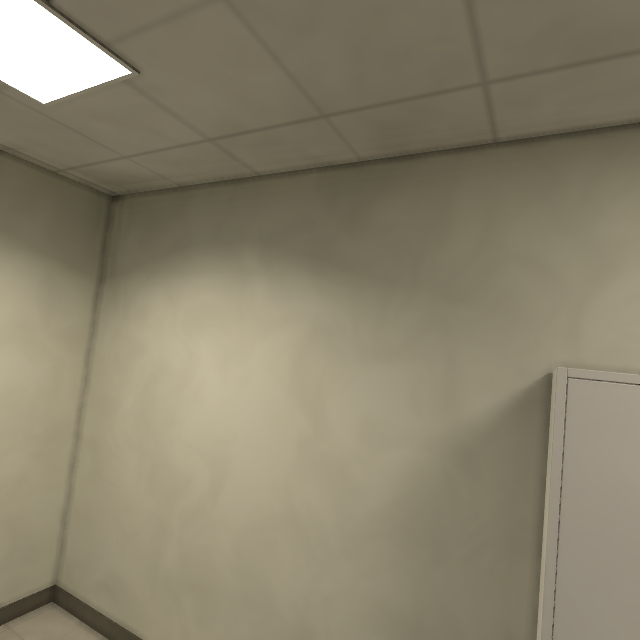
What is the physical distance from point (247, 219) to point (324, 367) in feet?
3.093

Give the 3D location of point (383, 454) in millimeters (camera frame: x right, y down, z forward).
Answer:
(271, 574, 1761)

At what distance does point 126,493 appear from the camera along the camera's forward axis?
8.096ft

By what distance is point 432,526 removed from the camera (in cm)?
163.4

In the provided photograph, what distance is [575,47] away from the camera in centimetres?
116.3

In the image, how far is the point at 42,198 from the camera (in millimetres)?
2483

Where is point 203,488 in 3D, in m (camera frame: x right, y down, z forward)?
(-0.621, 0.898, 2.197)

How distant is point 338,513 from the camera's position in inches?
71.85

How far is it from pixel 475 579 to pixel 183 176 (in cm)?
242.1

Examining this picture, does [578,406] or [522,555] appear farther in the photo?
[522,555]

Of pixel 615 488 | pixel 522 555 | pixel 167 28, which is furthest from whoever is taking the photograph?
pixel 522 555

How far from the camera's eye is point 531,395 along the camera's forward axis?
152.5 cm

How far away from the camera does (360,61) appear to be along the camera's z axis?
1308 millimetres

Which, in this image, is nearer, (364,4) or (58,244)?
(364,4)

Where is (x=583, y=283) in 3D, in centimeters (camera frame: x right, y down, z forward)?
(95.1, -13.2, 148.9)

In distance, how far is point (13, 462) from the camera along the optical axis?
2.424 metres

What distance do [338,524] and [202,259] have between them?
5.176ft

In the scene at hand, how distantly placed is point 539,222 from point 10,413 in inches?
114.55

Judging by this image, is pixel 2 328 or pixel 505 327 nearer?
pixel 505 327

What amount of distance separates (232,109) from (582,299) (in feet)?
4.973

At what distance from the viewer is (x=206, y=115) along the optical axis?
1.717 m

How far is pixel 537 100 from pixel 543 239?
0.483 meters

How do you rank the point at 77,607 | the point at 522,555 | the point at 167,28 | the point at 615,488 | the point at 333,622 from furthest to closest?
the point at 77,607 → the point at 333,622 → the point at 522,555 → the point at 167,28 → the point at 615,488
